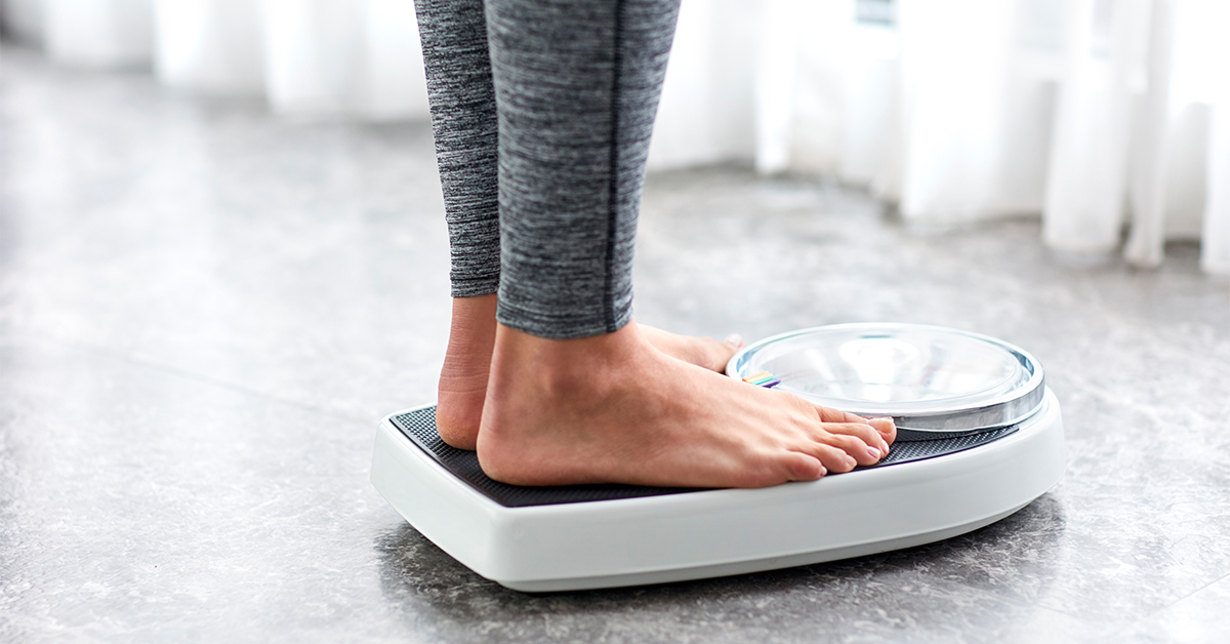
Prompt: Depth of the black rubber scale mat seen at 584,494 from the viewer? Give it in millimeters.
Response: I'd say 890mm.

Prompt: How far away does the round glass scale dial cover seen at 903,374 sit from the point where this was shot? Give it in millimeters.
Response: It's about 1042mm away.

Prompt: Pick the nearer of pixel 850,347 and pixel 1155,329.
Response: Pixel 850,347 is nearer the lens.

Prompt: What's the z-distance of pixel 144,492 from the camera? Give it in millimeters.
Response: About 1024mm.

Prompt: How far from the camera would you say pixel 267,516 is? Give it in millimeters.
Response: 997mm or so.

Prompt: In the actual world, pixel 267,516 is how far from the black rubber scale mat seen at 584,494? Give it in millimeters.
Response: Approximately 216mm.

